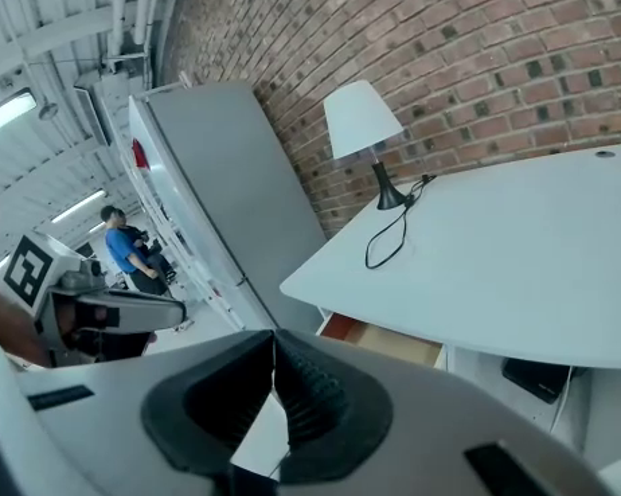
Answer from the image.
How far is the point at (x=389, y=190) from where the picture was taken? Its depth is about 0.596 m.
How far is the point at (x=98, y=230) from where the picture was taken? Its depth is about 3.240 m.
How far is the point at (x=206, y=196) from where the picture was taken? Its depth is about 0.683 m.
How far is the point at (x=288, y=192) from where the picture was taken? Its depth is about 0.951 m.
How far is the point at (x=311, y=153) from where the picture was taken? Its depth is about 0.933 m.
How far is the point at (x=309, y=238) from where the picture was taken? Its depth is about 1.038 m.
